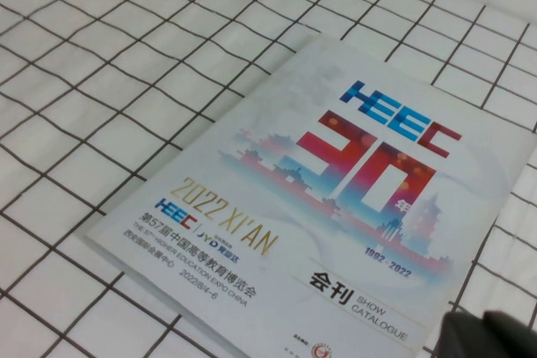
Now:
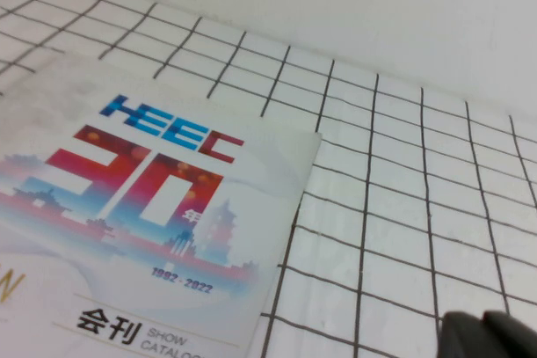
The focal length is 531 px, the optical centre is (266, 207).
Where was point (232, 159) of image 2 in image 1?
[447, 154]
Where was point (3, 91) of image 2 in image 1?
[267, 69]
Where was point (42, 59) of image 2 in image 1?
[298, 37]
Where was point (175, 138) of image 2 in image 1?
[399, 127]
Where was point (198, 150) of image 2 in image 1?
[417, 142]
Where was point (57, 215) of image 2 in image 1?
[302, 192]
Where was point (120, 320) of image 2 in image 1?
[339, 285]
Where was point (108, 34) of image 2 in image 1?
[353, 9]
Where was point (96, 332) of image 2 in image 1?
[322, 290]
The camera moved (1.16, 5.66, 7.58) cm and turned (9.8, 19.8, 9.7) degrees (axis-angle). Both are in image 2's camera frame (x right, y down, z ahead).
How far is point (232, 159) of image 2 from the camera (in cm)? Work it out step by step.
In image 1: (447, 154)
Lens distortion: small
With the camera's turn undone = (447, 154) rotated by (-9.8, -19.8, -9.7) degrees = (254, 233)
Disparity in y = 233 - 159 = 74 px
Pixels from centre = 233 - 207 = 26 px
Depth = (focal length * move down - pixels from centre * move ahead) / disparity = (531 * 5.66 - 26 * 7.58) / 74 = (3005.46 - 197.08) / 74 = 2808.38 / 74 = 38.0 cm
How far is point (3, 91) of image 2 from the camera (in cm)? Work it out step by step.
In image 1: (267, 69)
Lens distortion: small
With the camera's turn undone = (267, 69) rotated by (-9.8, -19.8, -9.7) degrees = (62, 175)
Disparity in y = 175 - 91 = 84 px
Pixels from centre = 175 - 207 = -32 px
Depth = (focal length * move down - pixels from centre * move ahead) / disparity = (531 * 5.66 - (-32) * 7.58) / 84 = (3005.46 - (-242.56)) / 84 = 3248.02 / 84 = 38.7 cm
